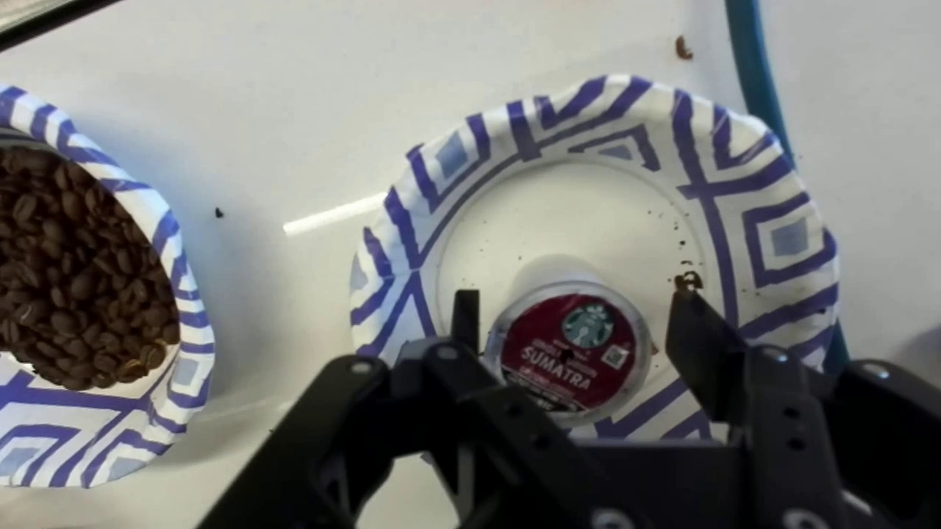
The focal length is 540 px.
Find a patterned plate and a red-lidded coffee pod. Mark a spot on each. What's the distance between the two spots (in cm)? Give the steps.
Patterned plate: pixel (628, 123), depth ≈ 15.1 cm
Red-lidded coffee pod: pixel (570, 350), depth ≈ 16.0 cm
Difference in the image plane ≈ 6.6 cm
Depth difference = 16.0 - 15.1 = 0.9 cm
Straight-line distance = √(difference in the image plane² + depth difference²) = √(6.6² + 0.9²) = 6.7 cm
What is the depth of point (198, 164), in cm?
19.7
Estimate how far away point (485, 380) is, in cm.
11.0
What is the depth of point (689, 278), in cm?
19.6
